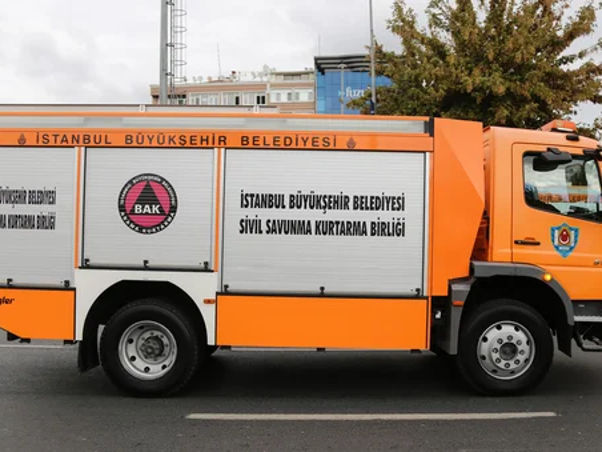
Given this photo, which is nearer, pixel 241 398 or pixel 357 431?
pixel 357 431

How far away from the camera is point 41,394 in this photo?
19.8 ft

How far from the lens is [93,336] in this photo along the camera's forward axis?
5.95m

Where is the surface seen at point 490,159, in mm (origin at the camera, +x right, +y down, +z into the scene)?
(1891, -663, 5906)

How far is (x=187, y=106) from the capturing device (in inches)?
233

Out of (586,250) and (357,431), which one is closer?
(357,431)

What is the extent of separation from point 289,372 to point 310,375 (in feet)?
0.93

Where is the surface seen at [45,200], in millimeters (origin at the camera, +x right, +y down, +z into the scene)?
(-2483, -246, 5774)

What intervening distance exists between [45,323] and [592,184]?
5604mm

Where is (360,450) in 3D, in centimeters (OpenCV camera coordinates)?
(45, 168, 446)

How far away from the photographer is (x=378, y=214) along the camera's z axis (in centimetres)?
568

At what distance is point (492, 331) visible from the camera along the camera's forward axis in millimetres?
5719

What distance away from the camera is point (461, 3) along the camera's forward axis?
55.7ft

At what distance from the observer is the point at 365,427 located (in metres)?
4.99

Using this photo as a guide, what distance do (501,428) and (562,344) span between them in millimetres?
1486

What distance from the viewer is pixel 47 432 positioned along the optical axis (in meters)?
4.86

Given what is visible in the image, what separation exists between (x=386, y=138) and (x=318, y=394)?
2.65 meters

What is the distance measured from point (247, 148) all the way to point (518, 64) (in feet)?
41.9

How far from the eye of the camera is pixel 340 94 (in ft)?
221

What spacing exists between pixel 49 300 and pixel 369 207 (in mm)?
3222

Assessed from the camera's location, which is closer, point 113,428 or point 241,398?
point 113,428
